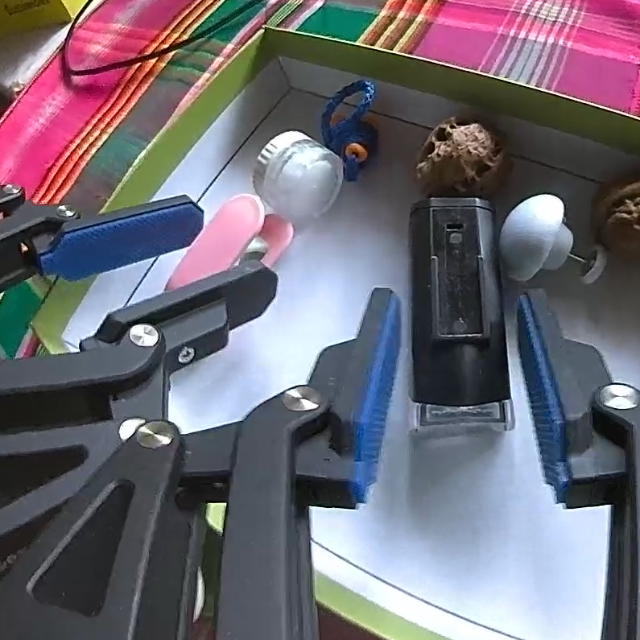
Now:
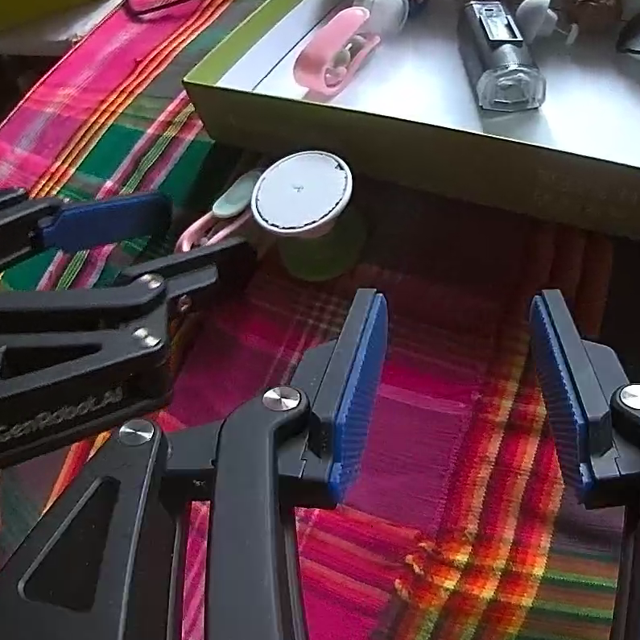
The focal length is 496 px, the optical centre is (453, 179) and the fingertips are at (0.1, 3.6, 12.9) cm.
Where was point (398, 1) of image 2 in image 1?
[324, 170]
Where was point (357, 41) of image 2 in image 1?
[252, 251]
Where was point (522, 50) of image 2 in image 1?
[489, 355]
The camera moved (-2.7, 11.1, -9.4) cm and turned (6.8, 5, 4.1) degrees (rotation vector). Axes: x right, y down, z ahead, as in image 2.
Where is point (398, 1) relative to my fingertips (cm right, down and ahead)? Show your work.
Same point in image 1: (324, 170)
Lens distortion: small
Corrected for the turn = (324, 170) rotated by (-6.8, -5, -4.1) degrees = (277, 241)
Shift in y = 241 - 1 = 240 px
Pixels from centre = 241 - 179 = 62 px
Depth = (focal length · move down - pixels from centre · move ahead) / shift = (496 · 11.1 - 62 · (-9.4)) / 240 = (5505.6 - (-582.8)) / 240 = 6088.4 / 240 = 25.4 cm
Right of the camera ≈ -3.0 cm
Down from the camera ≈ -9.6 cm
Offset = (right, down, depth) - fingertips = (-3.0, -9.6, 25.4) - (0.1, 3.6, 12.9) = (-3.1, -13.2, 12.5) cm
Would closing now pinch that exact spot? no
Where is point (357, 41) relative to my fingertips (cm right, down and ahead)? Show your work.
Same point in image 1: (252, 251)
Lens distortion: large, but it has little effect on this depth
Corrected for the turn = (252, 251) rotated by (-6.8, -5, -4.1) degrees = (202, 334)
Shift in y = 334 - 41 = 293 px
Pixels from centre = 334 - 179 = 155 px
Depth = (focal length · move down - pixels from centre · move ahead) / shift = (496 · 11.1 - 155 · (-9.4)) / 293 = (5505.6 - (-1457)) / 293 = 6962.6 / 293 = 23.8 cm
Right of the camera ≈ -4.8 cm
Down from the camera ≈ -6.9 cm
Offset = (right, down, depth) - fingertips = (-4.8, -6.9, 23.8) - (0.1, 3.6, 12.9) = (-4.9, -10.5, 10.9) cm
Would closing now pinch that exact spot? no
